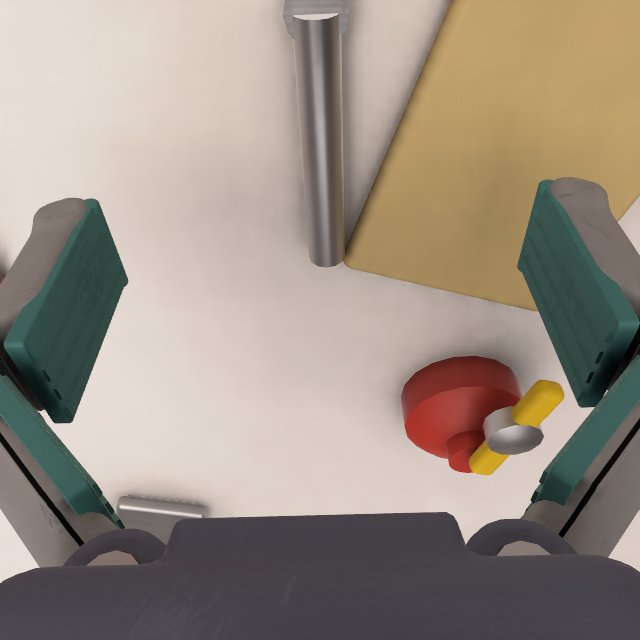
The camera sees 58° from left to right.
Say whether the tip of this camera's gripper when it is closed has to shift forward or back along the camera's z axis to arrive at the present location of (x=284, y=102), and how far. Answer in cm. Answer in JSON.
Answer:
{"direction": "forward", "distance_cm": 2.6}

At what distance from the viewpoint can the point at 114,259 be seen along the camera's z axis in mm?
134

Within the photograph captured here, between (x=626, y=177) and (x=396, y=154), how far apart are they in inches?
2.72

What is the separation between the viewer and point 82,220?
121 millimetres

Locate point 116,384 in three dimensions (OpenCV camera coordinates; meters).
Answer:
(-0.090, 0.028, 0.252)

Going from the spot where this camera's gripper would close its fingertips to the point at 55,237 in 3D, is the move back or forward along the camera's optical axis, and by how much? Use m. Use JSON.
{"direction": "back", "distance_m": 0.019}

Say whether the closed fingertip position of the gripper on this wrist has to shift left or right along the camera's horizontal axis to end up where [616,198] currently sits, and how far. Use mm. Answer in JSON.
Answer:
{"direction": "right", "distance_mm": 91}

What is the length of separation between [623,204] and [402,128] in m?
0.07

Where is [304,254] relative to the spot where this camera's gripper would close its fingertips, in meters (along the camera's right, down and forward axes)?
(-0.005, -0.002, 0.066)

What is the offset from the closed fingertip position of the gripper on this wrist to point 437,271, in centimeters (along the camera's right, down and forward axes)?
(4.0, 0.4, 6.1)

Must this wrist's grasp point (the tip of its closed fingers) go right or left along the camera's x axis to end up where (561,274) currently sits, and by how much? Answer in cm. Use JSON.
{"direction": "right", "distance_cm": 4.8}

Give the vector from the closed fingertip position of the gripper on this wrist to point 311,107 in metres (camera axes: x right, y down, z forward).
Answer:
(-0.002, -0.035, 0.016)

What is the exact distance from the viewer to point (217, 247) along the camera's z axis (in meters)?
0.20

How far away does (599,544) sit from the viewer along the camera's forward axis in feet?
0.25

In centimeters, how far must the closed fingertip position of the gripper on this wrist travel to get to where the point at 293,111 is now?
4.8

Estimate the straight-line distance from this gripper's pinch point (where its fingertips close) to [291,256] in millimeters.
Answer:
67

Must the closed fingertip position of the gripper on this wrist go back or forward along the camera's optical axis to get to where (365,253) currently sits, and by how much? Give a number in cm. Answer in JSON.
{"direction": "forward", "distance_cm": 5.5}

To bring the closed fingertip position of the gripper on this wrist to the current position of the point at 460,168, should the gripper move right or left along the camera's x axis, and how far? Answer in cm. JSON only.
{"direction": "right", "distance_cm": 4.1}

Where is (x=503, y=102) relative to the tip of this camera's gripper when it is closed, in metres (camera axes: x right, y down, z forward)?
(0.049, -0.037, 0.018)

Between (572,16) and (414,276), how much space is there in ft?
0.29
